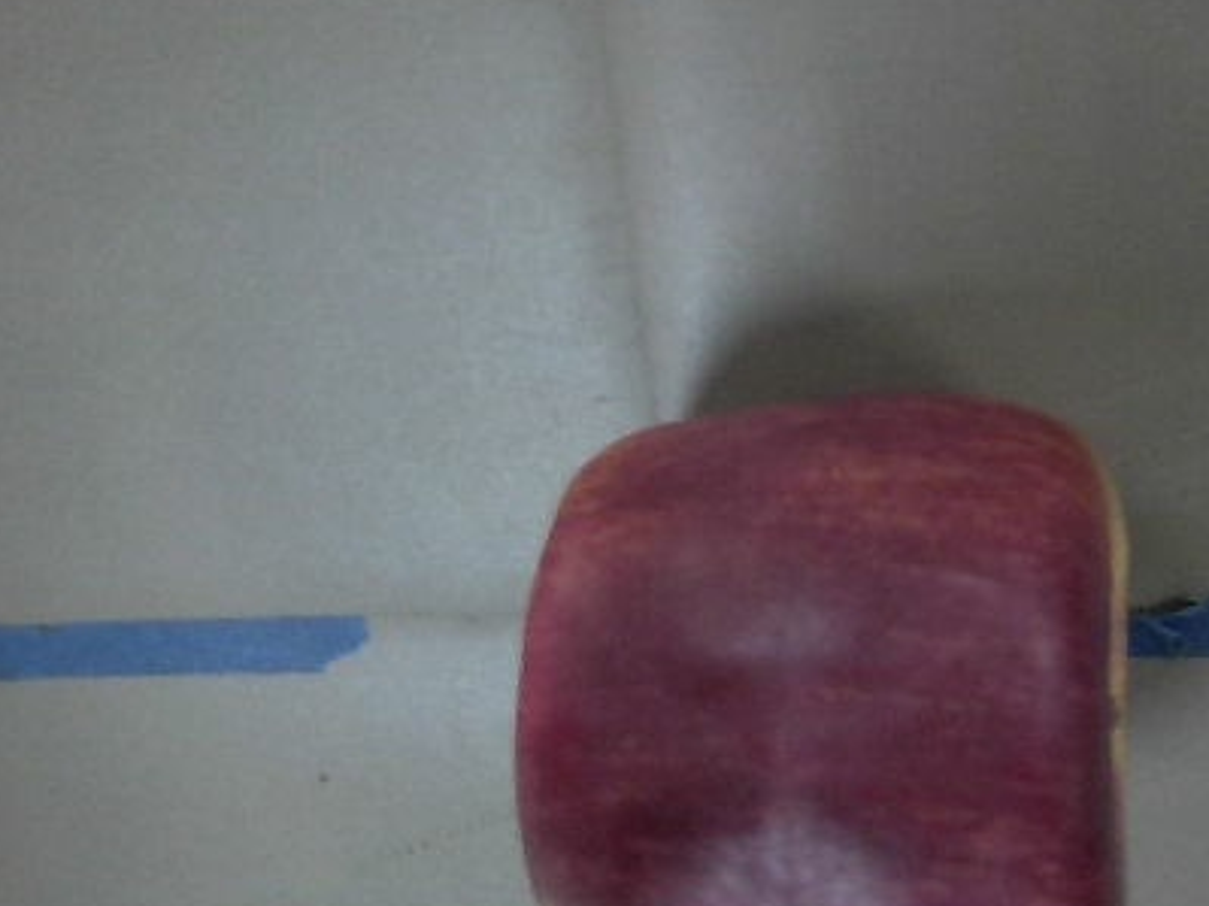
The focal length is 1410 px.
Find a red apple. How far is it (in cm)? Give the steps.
Position in the image: (822, 637)
Opposite edges: (519, 722), (1110, 722)
Span in the image = 1110 - 519 = 591 px
Real span: about 6.1 cm
Distance from the camera = focal length * real span / span in the image = 1410 * 6.1 / 591 = 14.6 cm
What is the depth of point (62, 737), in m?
0.24
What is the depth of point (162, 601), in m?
0.22
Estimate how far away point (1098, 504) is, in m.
0.15
